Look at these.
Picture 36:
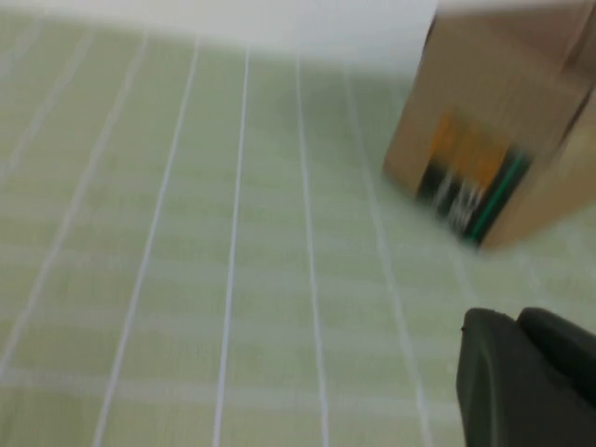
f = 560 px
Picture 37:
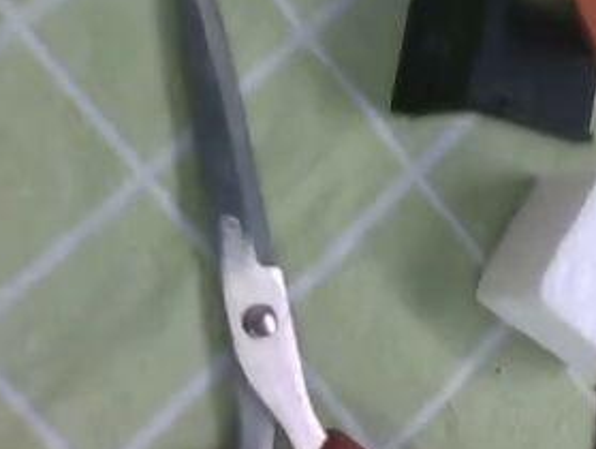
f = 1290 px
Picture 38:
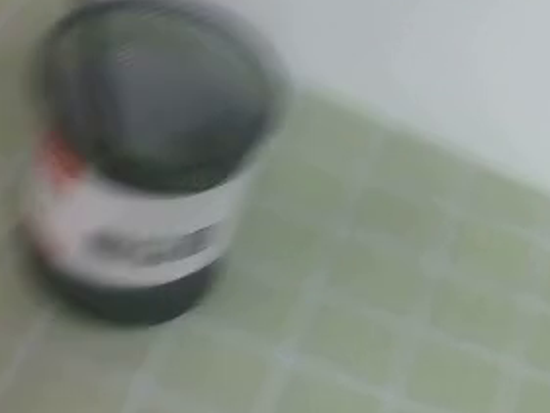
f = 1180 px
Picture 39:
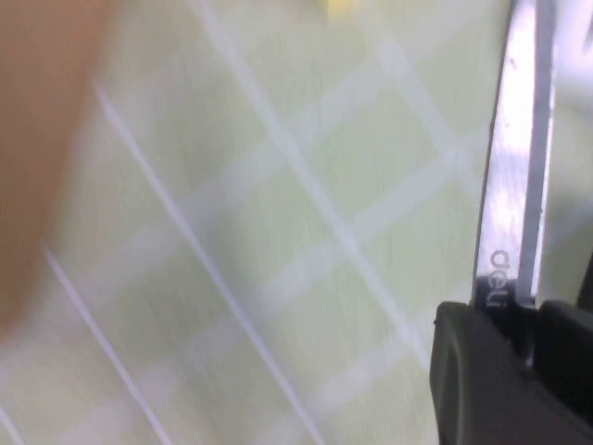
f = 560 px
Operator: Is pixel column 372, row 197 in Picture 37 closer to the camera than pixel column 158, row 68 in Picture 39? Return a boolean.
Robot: False
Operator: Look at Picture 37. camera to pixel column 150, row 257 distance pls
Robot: 0.256m.
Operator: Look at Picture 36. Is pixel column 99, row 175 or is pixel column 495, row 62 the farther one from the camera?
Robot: Pixel column 99, row 175.
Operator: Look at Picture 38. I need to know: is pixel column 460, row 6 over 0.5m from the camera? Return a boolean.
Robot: True
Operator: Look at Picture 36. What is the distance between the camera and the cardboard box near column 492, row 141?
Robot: 0.350m.
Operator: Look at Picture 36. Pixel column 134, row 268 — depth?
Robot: 0.339m.
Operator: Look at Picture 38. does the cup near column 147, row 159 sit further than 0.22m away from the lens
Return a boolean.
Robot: True
